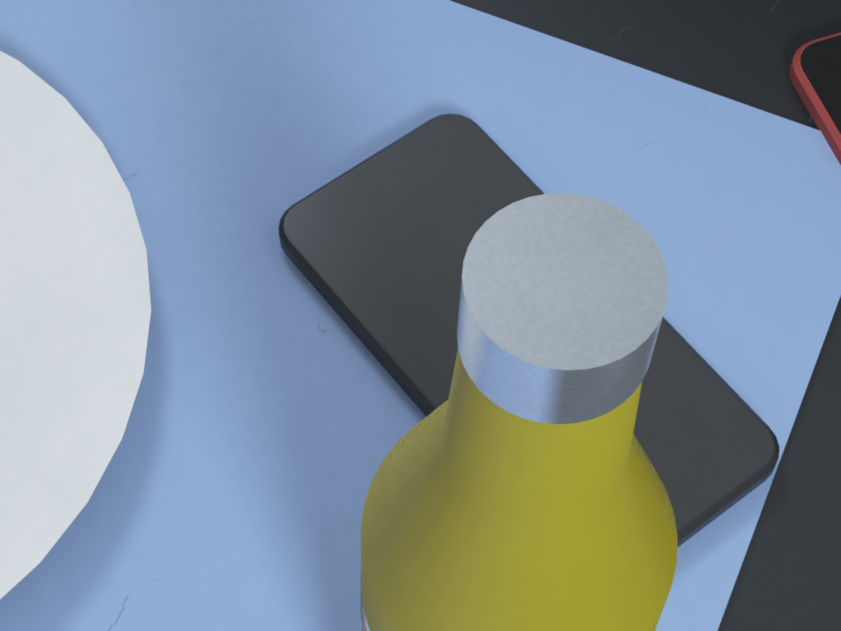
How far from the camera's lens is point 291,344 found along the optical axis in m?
0.524

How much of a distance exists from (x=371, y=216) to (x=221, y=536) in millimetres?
106

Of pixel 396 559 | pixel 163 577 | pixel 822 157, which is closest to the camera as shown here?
pixel 396 559

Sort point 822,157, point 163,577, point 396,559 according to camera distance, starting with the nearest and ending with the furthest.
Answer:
point 396,559 < point 163,577 < point 822,157

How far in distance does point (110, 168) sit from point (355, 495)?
0.121 metres

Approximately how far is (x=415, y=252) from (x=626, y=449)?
238mm

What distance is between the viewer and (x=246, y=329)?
20.71 inches

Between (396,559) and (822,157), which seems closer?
(396,559)

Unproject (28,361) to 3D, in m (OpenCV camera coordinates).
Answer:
(-0.109, 0.013, 0.508)

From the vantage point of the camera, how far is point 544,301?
264 mm

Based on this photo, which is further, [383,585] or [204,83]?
[204,83]

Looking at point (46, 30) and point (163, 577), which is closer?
point (163, 577)

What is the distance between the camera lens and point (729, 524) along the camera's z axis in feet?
1.638

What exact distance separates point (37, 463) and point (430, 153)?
0.490ft

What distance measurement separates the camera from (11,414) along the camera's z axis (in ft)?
1.640

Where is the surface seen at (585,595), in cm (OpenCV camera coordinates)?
(2.9, 4.9, 31.9)

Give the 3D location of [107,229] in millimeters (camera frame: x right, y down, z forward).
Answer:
(-89, -24, 524)

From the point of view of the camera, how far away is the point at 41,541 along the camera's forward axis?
0.474 metres

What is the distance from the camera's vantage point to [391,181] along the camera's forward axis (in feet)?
1.781

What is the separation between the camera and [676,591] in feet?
1.605

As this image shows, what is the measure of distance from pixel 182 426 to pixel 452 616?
20.0 cm

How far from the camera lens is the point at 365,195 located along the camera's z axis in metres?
0.540

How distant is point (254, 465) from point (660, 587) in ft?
0.624
